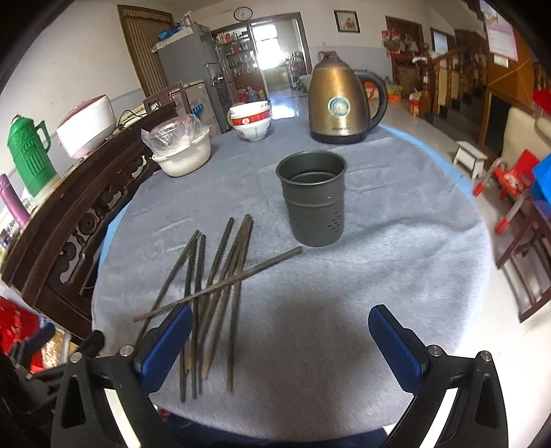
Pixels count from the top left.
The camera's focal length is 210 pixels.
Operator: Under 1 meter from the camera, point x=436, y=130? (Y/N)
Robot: N
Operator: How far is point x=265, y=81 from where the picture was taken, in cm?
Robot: 353.9 centimeters from the camera.
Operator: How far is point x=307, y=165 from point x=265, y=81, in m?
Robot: Straight line: 4.677 meters.
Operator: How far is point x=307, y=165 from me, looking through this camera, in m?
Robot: It's 0.262 meters away.
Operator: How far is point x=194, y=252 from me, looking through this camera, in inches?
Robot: The camera is 12.2 inches from point x=194, y=252.
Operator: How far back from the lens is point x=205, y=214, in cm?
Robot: 37.5 centimeters, roughly.
